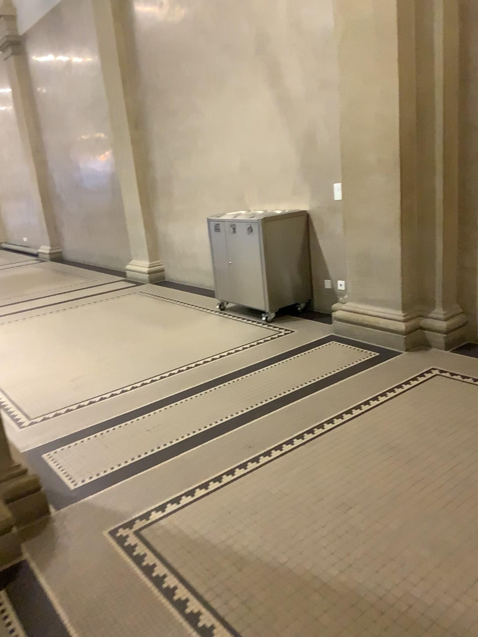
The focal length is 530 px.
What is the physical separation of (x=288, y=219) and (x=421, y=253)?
4.46ft

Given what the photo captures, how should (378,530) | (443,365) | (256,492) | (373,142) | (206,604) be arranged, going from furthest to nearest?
(373,142)
(443,365)
(256,492)
(378,530)
(206,604)

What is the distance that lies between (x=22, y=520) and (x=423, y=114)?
3.54m

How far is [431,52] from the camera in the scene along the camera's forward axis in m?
3.65

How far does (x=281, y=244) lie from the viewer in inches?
194

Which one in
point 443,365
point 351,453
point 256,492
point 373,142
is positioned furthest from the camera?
point 373,142

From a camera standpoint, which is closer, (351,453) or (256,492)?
(256,492)

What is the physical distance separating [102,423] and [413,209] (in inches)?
105

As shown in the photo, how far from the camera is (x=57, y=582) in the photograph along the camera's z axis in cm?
203

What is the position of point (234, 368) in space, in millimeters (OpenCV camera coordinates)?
(-29, 430, 4004)

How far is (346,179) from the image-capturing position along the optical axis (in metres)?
4.23

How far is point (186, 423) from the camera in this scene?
127 inches

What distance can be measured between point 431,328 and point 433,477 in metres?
1.79

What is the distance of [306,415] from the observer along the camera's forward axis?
125 inches

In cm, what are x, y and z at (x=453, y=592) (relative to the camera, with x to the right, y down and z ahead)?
(73, 96, 180)

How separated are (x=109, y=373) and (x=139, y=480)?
164 cm

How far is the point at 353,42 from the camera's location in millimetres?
3820

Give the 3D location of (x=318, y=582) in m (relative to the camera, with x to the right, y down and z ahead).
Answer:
(0.29, 0.97, 1.90)

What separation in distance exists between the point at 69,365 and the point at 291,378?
6.24 feet

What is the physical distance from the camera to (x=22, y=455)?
2.79m

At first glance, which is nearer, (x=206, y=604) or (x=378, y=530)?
(x=206, y=604)

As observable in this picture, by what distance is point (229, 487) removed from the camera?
253cm
